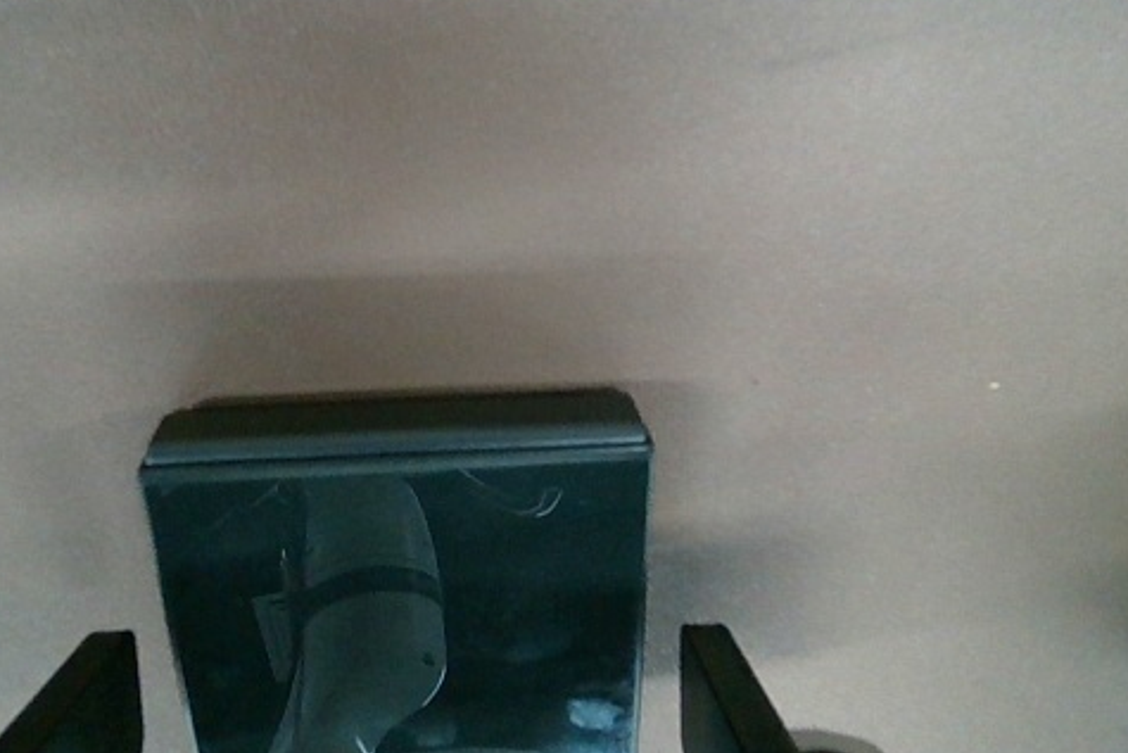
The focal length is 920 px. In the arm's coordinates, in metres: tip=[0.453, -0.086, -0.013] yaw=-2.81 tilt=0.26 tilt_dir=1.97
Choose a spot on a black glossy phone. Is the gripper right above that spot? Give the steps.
Black glossy phone: at (397, 628)
Going straight down, the gripper lands at: (410, 644)
Offset right in the picture ≈ -0.001 m
Offset up in the picture ≈ 0.022 m
Picture right, in the arm's axes = (cos(yaw), sin(yaw)) = (cos(-2.81), sin(-2.81)) = (-0.946, -0.326)
Picture up, in the arm's axes = (-sin(yaw), cos(yaw)) = (0.326, -0.946)
Move = offset right × picture right + offset up × picture up = -0.001 × (-0.946, -0.326) + 0.022 × (0.326, -0.946) = (0.008, -0.020) m
New position = tip + move = (0.453, -0.086) + (0.008, -0.020) = (0.461, -0.106) m
Distance to move = √(0.008² + (-0.020)²) = 0.022 m
Lined up (within 0.02 m)? 0.022 ≥ 0.02, so no
